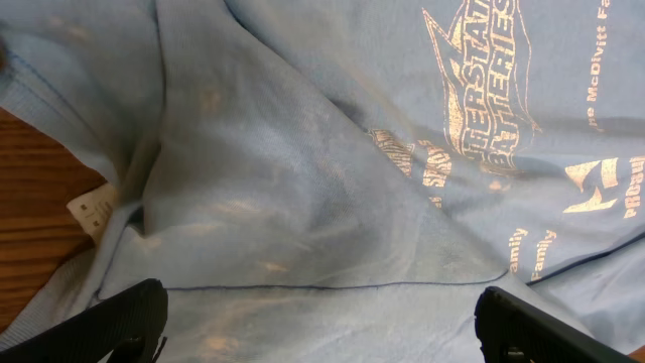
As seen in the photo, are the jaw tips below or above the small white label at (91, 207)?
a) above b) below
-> b
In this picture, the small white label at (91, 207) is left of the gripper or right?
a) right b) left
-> b
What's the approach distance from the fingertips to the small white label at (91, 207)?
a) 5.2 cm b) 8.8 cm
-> a
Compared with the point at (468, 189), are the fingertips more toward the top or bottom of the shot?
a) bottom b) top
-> a
